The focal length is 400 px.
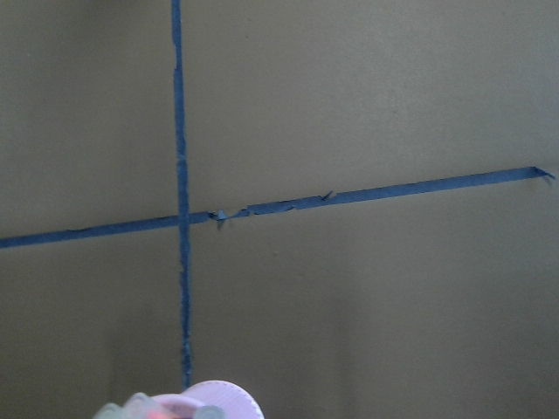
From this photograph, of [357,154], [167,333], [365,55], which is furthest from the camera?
[365,55]

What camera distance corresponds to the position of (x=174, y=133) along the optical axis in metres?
0.40

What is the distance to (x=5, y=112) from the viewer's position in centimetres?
43.1

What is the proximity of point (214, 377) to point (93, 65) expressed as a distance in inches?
13.51

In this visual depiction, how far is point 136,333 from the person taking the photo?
0.35 metres

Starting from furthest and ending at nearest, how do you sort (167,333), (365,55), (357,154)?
(365,55) → (357,154) → (167,333)

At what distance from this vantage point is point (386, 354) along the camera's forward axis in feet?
1.04

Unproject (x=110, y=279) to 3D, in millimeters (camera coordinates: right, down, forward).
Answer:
(-153, 64, 362)

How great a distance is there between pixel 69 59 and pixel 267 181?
0.27m

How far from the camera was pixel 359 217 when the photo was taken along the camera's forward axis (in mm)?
351

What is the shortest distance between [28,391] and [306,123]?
34.0 cm

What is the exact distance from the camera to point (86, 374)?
1.120 ft

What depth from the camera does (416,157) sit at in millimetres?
359

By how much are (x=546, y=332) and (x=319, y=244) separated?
0.610 ft

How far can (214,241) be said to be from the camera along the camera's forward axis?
0.36 meters

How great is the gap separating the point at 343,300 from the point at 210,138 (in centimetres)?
19.5

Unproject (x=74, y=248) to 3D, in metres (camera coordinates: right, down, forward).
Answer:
(-0.191, 0.037, 0.375)

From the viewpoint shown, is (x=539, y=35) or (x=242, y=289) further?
(x=539, y=35)

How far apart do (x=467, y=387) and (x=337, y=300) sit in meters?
0.12

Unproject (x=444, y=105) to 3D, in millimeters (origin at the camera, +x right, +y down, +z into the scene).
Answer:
(150, -94, 370)

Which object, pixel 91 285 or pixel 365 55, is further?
pixel 365 55

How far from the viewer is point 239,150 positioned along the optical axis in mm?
382

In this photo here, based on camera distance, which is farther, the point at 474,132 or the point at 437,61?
the point at 437,61
